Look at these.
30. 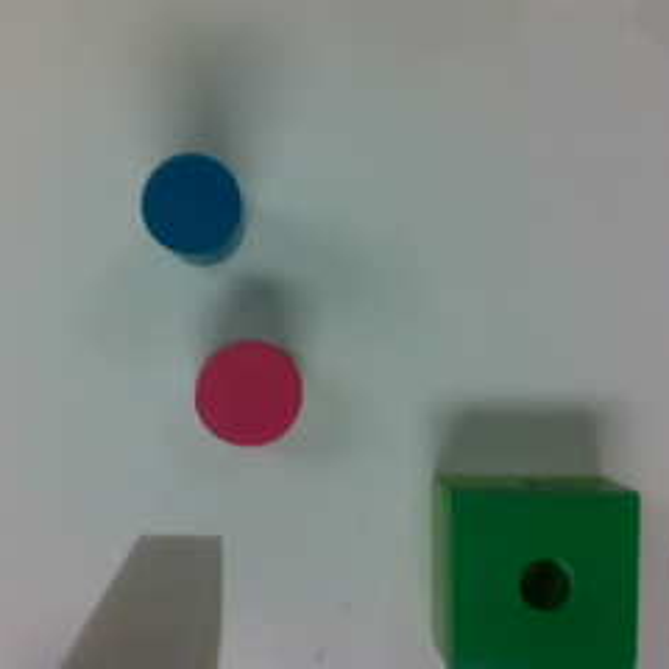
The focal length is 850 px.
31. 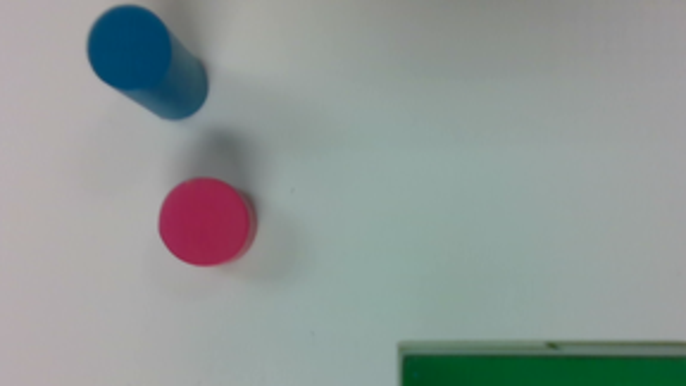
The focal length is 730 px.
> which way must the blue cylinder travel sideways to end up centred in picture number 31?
right
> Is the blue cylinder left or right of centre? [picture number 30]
left
